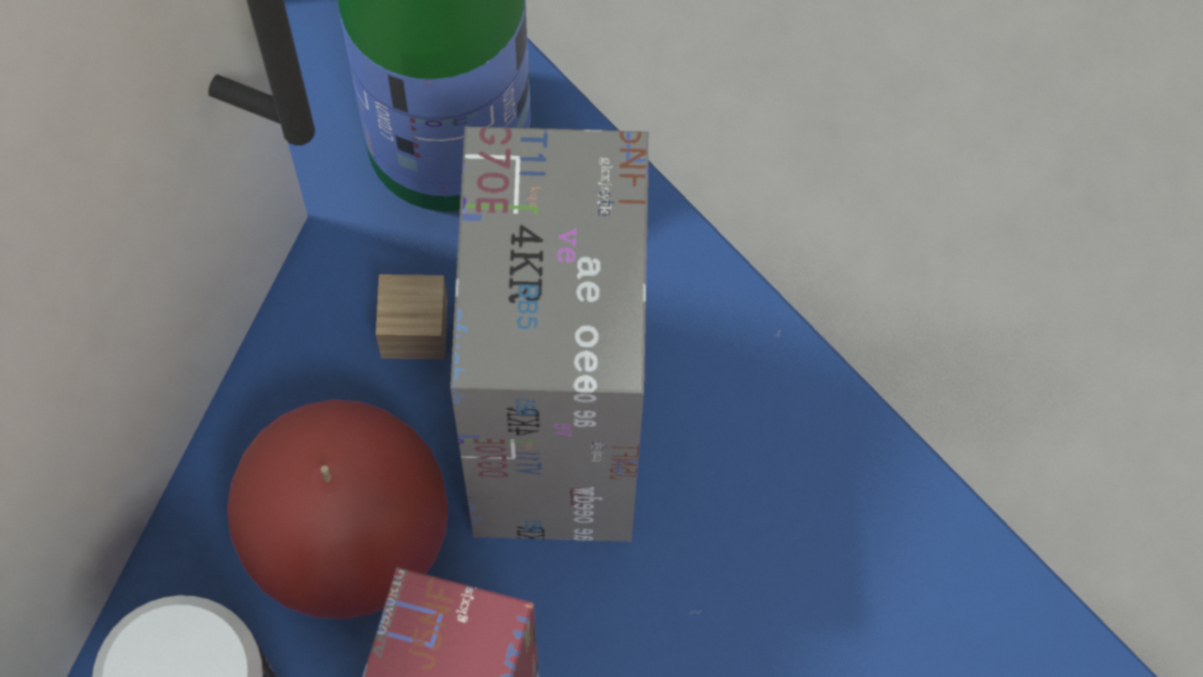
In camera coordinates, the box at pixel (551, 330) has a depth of 0.686 m.
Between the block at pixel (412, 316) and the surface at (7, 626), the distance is 0.198 m.
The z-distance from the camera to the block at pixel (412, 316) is 0.839 m.
